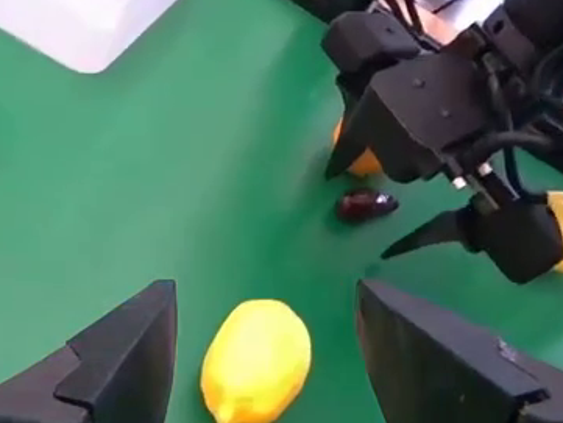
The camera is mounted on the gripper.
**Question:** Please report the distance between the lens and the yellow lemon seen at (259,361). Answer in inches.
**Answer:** 9.2

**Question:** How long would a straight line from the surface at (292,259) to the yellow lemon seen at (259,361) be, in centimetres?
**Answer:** 10.9

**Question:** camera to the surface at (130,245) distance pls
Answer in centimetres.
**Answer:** 28.4

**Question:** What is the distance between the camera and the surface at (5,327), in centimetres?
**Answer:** 22.8

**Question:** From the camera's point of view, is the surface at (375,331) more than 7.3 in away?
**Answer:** No

